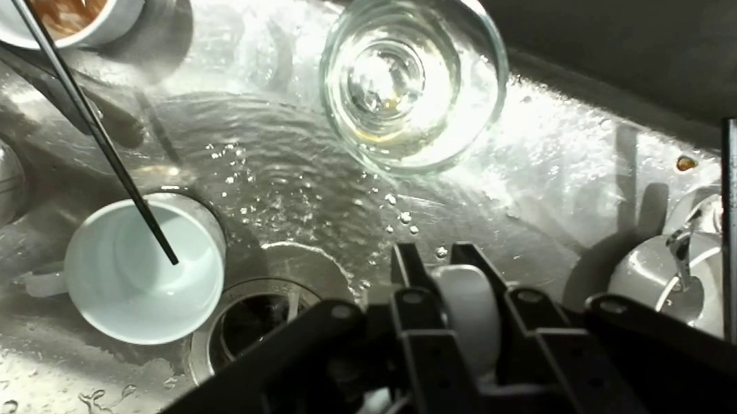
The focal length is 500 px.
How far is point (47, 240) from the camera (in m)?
0.35
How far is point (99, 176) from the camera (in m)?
0.34
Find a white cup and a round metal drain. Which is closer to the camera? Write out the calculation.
White cup: at (146, 299), depth ≈ 33.6 cm
Round metal drain: at (262, 303), depth ≈ 38.0 cm
Depths: 33.6 < 38.0
Closer to the camera: white cup
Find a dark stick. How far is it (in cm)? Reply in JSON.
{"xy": [122, 176], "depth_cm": 27.0}
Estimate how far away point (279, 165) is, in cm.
35.1
